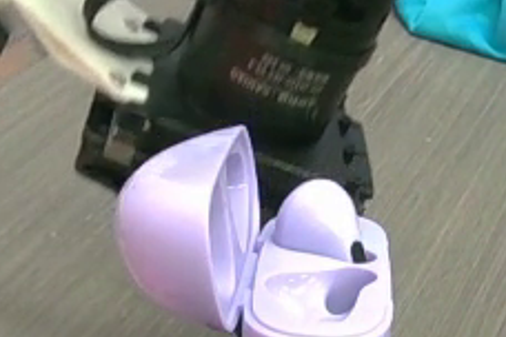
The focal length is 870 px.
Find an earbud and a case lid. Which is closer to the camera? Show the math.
Earbud: at (316, 222), depth: about 13.3 cm
Case lid: at (189, 207), depth: about 11.0 cm
Comparison: 11.0 < 13.3
Closer to the camera: case lid
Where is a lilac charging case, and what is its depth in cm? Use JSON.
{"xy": [311, 311], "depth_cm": 11.5}
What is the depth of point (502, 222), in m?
0.468
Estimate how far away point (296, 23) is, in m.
0.258
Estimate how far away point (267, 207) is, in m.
0.291
